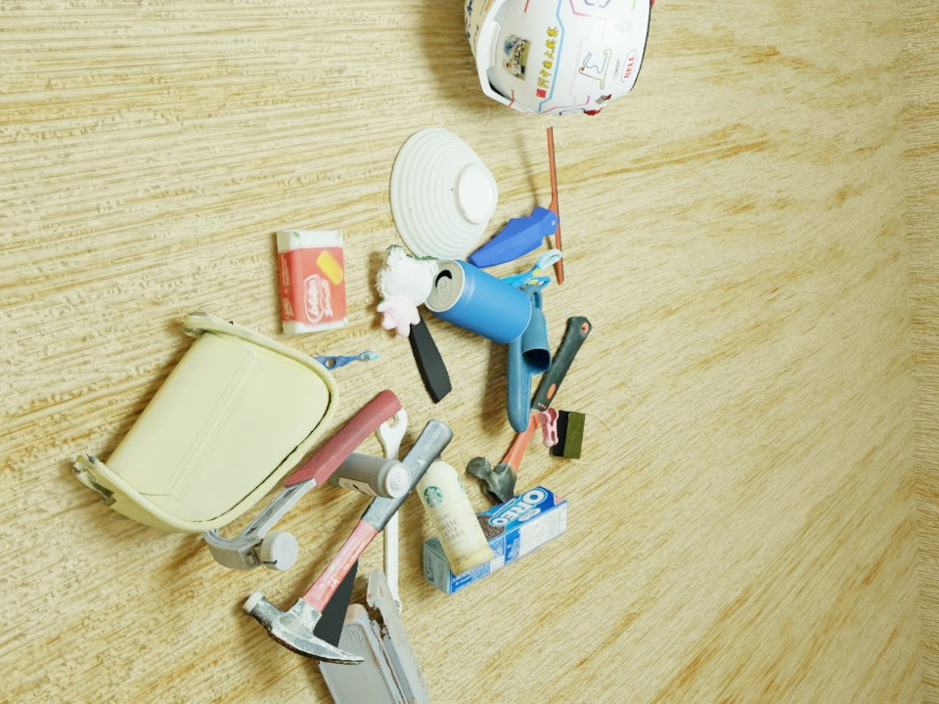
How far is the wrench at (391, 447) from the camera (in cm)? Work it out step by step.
Edges: (400, 408), (395, 602)
Physical size across the line of sight ≈ 24.4 cm
Apparent size = sqrt((400 - 395)^2 + (602 - 408)^2) = 194 px
Focal length ≈ 900 px
Depth = focal length * physical size / apparent size = 900 * 24.4 / 194 = 113.2 cm
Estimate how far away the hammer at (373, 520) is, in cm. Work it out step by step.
Edges: (259, 622), (452, 433)
Physical size across the line of sight ≈ 31.4 cm
Apparent size = sqrt((452 - 259)^2 + (622 - 433)^2) = 270 px
Depth = focal length * physical size / apparent size = 900 * 31.4 / 270 = 104.7 cm
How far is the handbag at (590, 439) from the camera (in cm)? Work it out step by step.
Edges: (551, 449), (612, 449)
Physical size across the line of sight ≈ 9.6 cm
Apparent size = 612 - 551 = 61 px
Depth = focal length * physical size / apparent size = 900 * 9.6 / 61 = 141.6 cm
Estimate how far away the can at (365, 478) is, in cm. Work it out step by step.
Edges: (336, 469), (411, 482)
Physical size across the line of sight ≈ 8.7 cm
Apparent size = sqrt((411 - 336)^2 + (482 - 469)^2) = 76 px
Depth = focal length * physical size / apparent size = 900 * 8.7 / 76 = 103.0 cm
